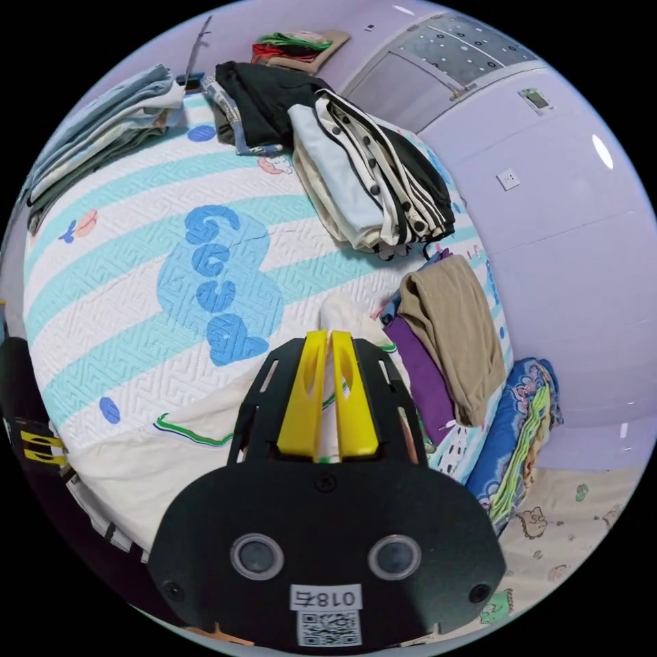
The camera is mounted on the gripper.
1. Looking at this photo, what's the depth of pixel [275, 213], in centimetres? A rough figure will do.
28 cm.
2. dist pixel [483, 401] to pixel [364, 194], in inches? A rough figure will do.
17 in.
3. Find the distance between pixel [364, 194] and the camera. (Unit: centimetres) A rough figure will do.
26 cm.
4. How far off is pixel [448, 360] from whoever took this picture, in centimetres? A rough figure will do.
28 cm.
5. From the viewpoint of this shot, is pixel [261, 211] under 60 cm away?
Yes.
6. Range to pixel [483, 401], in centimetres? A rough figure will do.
29 cm.
